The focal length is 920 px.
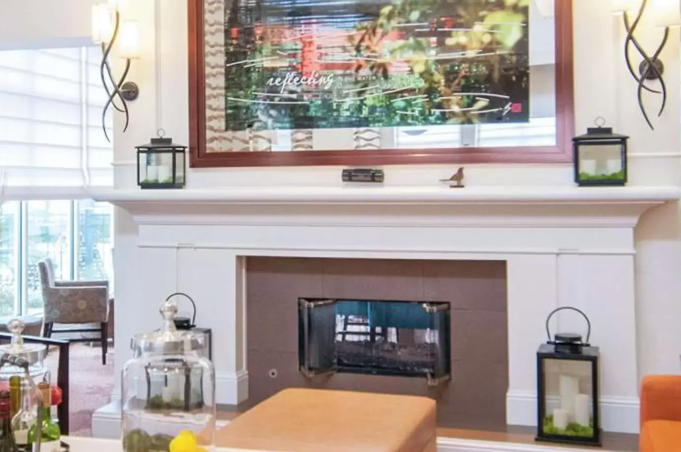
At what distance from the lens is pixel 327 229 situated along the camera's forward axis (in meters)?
4.57

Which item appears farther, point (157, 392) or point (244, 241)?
point (244, 241)

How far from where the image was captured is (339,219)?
14.9ft

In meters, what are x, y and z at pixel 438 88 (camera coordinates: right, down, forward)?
(0.46, -0.67, 4.50)

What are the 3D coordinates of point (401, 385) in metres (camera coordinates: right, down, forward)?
(0.30, 0.81, 4.70)

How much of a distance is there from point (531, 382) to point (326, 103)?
167cm

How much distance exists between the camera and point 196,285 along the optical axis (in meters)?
4.77

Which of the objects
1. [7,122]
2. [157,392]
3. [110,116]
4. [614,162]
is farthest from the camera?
[110,116]

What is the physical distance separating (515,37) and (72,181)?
4.72 m

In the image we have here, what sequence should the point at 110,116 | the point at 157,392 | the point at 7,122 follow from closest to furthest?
the point at 157,392, the point at 7,122, the point at 110,116

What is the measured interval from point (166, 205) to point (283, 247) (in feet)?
2.17

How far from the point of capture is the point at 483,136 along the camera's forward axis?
446 centimetres

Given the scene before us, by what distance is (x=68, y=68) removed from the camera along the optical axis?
7.84 m

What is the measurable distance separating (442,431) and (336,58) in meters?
1.89

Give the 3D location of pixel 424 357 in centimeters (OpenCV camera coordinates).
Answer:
(41, 66, 467)

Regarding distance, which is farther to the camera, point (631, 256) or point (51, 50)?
point (51, 50)

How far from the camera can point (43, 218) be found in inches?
302

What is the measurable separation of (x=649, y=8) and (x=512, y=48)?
608 millimetres

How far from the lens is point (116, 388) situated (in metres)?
5.13

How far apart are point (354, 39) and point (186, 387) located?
9.74ft

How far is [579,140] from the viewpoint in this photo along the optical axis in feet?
14.0

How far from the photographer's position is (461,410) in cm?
458

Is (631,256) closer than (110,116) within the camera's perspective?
Yes
